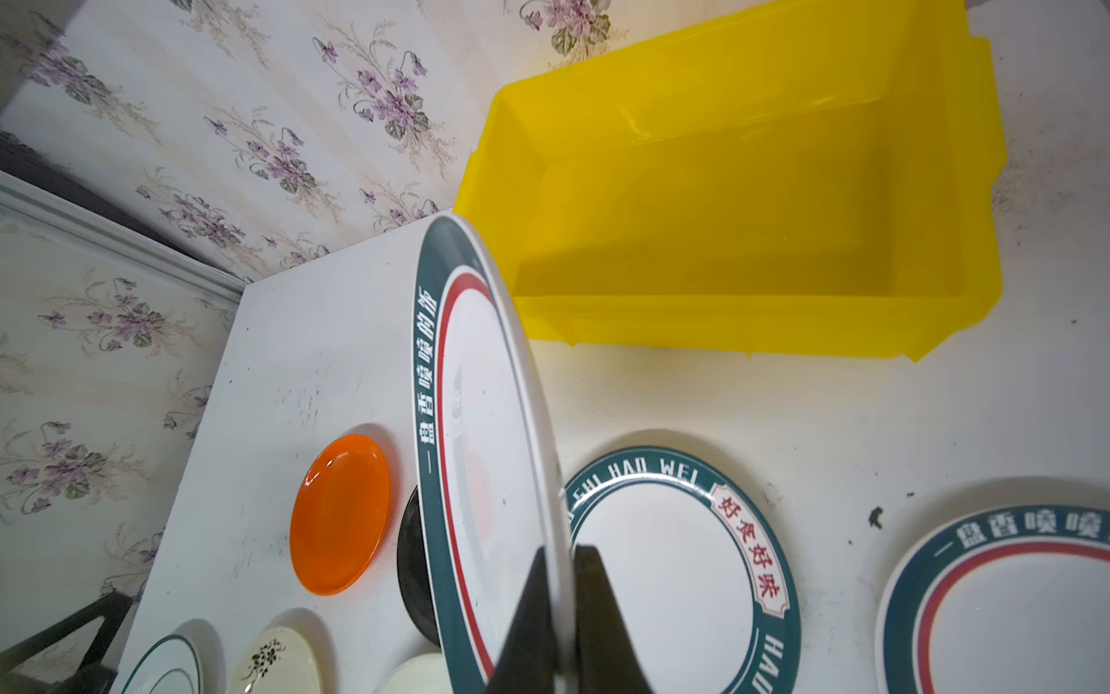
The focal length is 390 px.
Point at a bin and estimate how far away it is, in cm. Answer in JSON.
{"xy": [730, 186], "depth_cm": 36.0}
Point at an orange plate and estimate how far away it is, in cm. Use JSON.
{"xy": [341, 509], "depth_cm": 43.6}
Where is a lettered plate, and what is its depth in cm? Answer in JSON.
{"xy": [996, 598], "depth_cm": 21.2}
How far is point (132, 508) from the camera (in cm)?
60.2
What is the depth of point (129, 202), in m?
0.622
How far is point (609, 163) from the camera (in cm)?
43.1
